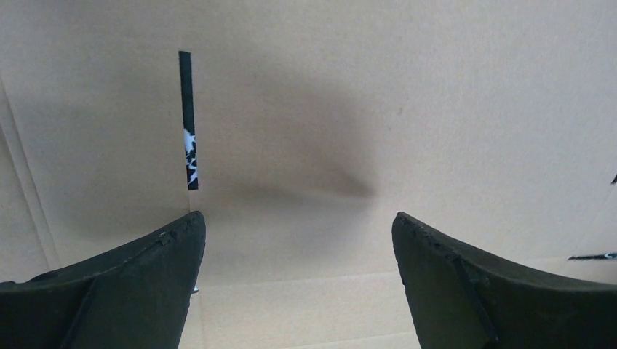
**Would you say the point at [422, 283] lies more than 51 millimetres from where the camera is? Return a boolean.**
true

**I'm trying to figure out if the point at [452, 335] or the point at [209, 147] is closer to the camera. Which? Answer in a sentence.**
From the camera's viewpoint, the closer of the point at [452, 335] and the point at [209, 147] is the point at [452, 335].

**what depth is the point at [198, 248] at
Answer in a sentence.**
The distance between the camera and the point at [198, 248] comes out to 135 millimetres.

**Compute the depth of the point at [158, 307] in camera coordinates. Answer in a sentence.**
The distance between the lens and the point at [158, 307] is 99 millimetres.

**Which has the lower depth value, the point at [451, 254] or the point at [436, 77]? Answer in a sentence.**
Looking at the point at [451, 254] and the point at [436, 77], what sits nearer the lens is the point at [451, 254].

